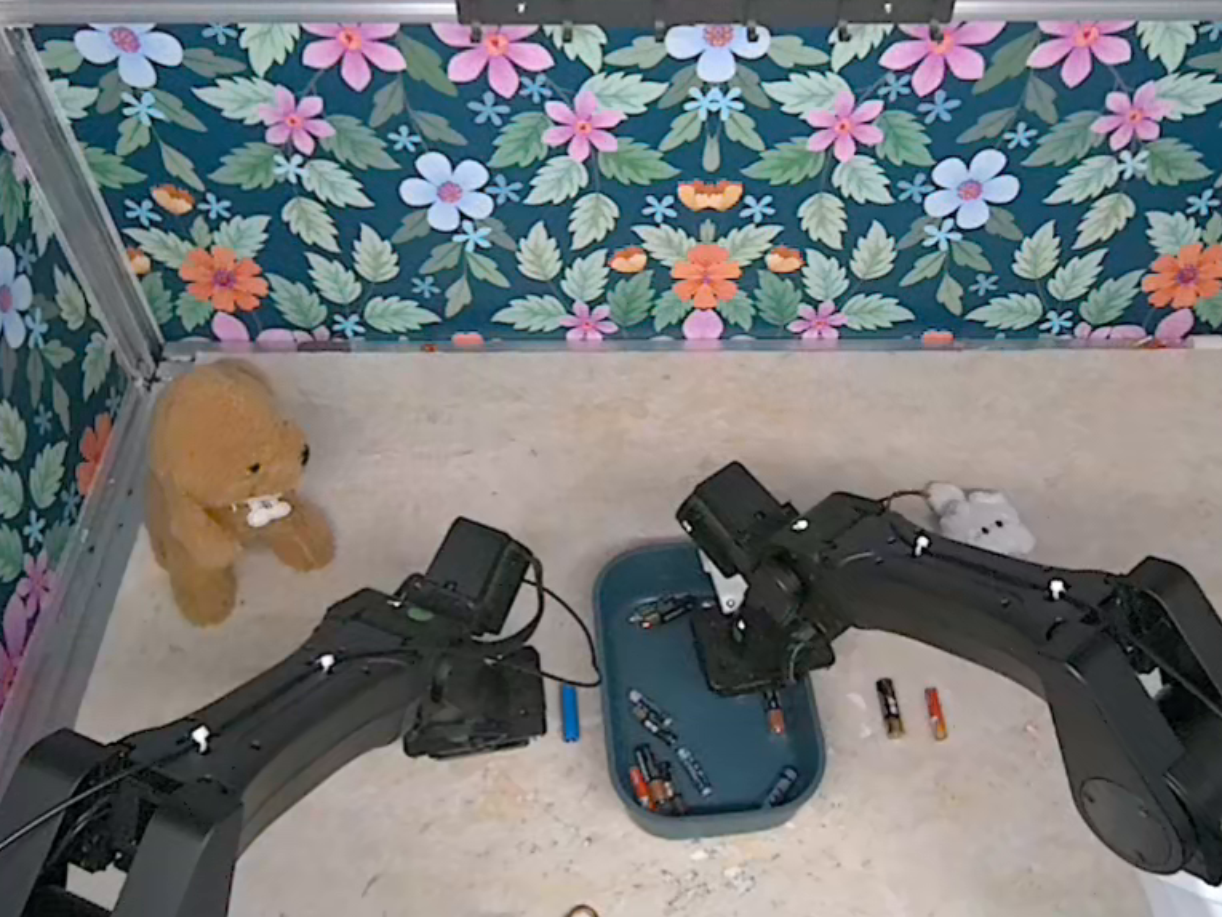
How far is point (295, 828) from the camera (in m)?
0.91
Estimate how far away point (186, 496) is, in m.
0.91
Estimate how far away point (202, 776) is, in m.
0.49
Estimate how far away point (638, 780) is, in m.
0.92
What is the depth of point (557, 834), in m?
0.91
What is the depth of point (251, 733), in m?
0.53
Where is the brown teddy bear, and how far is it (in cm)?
(226, 463), 91.1 cm
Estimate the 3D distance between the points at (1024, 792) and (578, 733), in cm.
35.9
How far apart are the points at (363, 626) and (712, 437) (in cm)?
56.3
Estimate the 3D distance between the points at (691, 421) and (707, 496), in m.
0.36
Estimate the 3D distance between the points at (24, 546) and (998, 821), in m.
0.88
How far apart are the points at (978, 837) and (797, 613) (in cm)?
29.2
